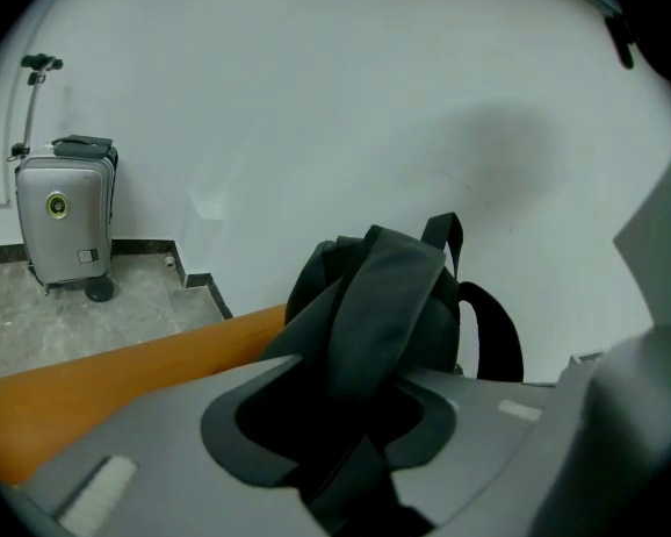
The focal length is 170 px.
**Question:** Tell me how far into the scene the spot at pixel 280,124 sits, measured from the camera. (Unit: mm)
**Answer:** That's 513 millimeters.

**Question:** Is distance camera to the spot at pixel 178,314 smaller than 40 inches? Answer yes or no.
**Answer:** yes

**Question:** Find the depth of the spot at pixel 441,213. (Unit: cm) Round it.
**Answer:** It's 34 centimeters away.

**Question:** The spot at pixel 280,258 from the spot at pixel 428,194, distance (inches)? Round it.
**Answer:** It's about 18 inches.

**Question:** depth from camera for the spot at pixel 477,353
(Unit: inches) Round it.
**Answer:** Maybe 12 inches.

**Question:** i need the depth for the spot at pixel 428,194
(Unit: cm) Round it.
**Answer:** Maybe 35 centimeters.

